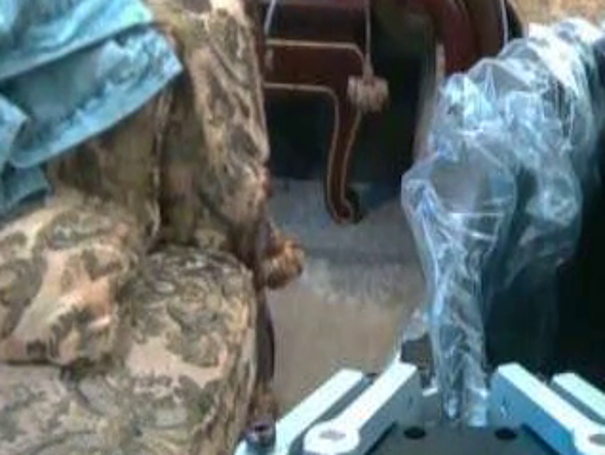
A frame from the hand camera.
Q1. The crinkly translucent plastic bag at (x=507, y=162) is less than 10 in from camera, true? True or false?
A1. true

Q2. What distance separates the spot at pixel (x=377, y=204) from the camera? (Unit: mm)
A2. 1734

